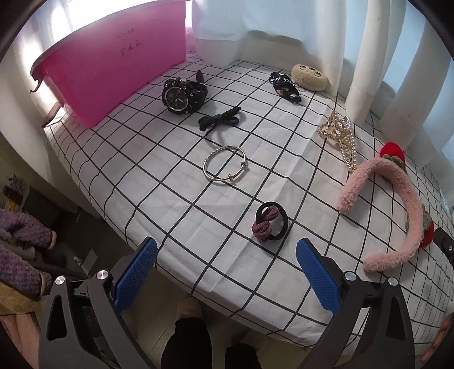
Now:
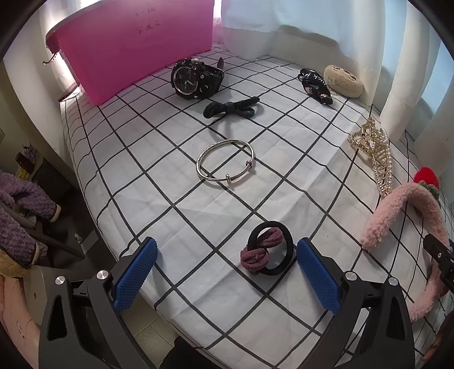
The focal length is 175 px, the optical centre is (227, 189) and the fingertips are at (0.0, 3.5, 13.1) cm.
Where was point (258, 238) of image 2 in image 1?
[262, 214]
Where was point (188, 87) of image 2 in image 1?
[179, 104]
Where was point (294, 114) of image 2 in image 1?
[270, 117]
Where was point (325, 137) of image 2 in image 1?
[298, 132]
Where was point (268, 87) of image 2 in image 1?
[245, 94]
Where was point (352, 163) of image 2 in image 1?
[322, 149]
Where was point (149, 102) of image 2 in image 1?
[144, 120]
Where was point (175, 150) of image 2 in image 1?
[182, 161]
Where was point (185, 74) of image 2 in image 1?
[175, 93]
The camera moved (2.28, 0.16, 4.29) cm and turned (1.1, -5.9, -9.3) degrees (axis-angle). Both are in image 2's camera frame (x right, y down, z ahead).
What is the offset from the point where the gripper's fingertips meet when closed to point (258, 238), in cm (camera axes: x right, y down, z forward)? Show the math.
Same point in image 1: (262, 214)
Lens distortion: small
Corrected for the turn = (262, 214) rotated by (-1.1, 5.9, 9.3) degrees = (276, 225)
Parallax in x = 276 - 258 = 18 px
Pixels from centre = 276 - 227 = 49 px
Depth = (focal length * move right - pixels from centre * move ahead) / parallax = (175 * 2.28 - 49 * 4.29) / 18 = (399 - 210.21) / 18 = 188.79 / 18 = 10.5 cm
Right of the camera = (x - centre x) * depth / focal length = (258 - 227) * 10.5 / 175 = 1.9 cm
Down from the camera = (y - centre y) * depth / focal length = (238 - 189) * 10.5 / 175 = 2.9 cm
From the fingertips = (right, down, depth) - fingertips = (1.9, 2.9, 10.5) - (0.0, 3.5, 13.1) = (1.9, -0.6, -2.6) cm
Would closing now pinch that exact spot? maybe
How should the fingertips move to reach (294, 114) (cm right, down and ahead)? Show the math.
Same point in image 1: (270, 117)
Lens distortion: too large to triangulate
Depth: about 18.0 cm
Right of the camera: about 7.8 cm
Down from the camera: about -8.8 cm
From the fingertips = (right, down, depth) - fingertips = (7.8, -8.8, 18.0) - (0.0, 3.5, 13.1) = (7.8, -12.3, 4.9) cm
Would closing now pinch that exact spot? no
